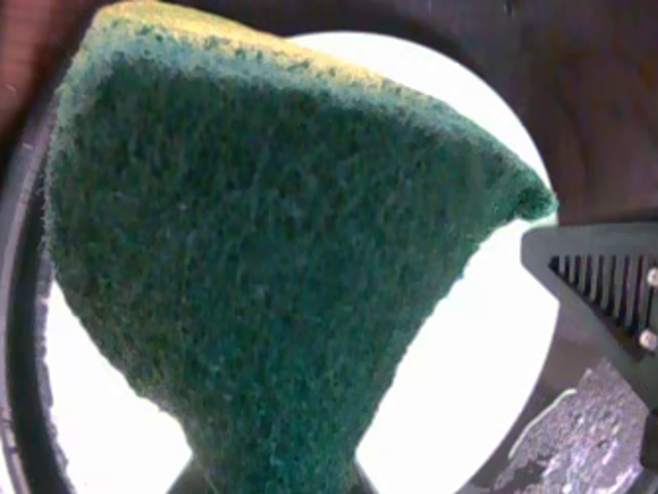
What distance is the surface at column 627, row 121 from the camera at?
~0.282 metres
What distance is the surface at column 611, row 315 from the camera at?
~0.213 metres
What distance is the surface at column 404, row 0 from the camera at?
~0.221 metres
What distance is the surface at column 408, row 54 from the camera at?
~0.228 metres
What distance is the surface at column 350, row 38 from the camera at?
~0.217 metres
What distance is the surface at column 107, row 190 from the camera at?
~0.064 metres
